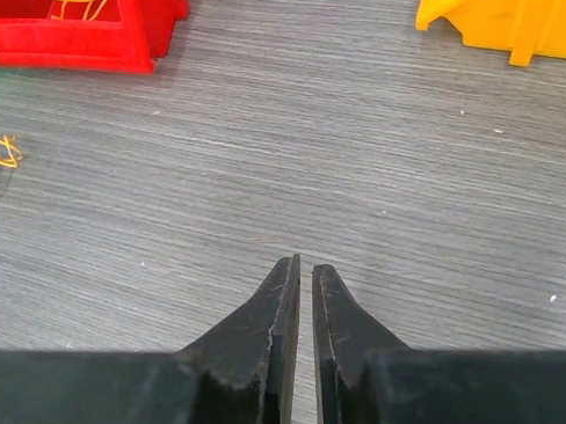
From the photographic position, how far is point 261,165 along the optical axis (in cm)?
29.3

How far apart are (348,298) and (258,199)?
0.181m

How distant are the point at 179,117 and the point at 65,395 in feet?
0.971

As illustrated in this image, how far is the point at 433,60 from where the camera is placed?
0.927 feet

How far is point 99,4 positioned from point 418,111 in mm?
233

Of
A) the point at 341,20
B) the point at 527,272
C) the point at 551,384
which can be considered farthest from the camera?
the point at 341,20

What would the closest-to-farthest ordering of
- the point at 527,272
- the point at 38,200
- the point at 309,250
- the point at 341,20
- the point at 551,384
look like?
the point at 551,384 < the point at 527,272 < the point at 309,250 < the point at 341,20 < the point at 38,200

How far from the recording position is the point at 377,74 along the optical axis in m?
0.289

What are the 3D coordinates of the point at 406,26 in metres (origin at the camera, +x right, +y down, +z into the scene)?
(0.073, -0.110, 0.293)

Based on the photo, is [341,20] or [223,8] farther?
[223,8]

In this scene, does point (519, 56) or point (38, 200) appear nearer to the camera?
point (519, 56)

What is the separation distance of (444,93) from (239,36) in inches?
5.28

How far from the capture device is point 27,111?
1.147 ft

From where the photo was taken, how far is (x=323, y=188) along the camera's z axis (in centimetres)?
27.9

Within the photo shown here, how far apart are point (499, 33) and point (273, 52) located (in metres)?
0.132

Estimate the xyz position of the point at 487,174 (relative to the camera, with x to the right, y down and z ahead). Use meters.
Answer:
(0.108, -0.020, 0.257)

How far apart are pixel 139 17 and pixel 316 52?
0.334ft

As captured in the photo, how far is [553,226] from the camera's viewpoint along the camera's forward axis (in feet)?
0.793

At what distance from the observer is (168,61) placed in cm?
33.0

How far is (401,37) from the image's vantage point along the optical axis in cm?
29.2

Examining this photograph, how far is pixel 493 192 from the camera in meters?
0.254

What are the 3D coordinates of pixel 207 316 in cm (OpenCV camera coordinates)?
(-4.1, 5.7, 27.6)

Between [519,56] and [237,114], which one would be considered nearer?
[519,56]
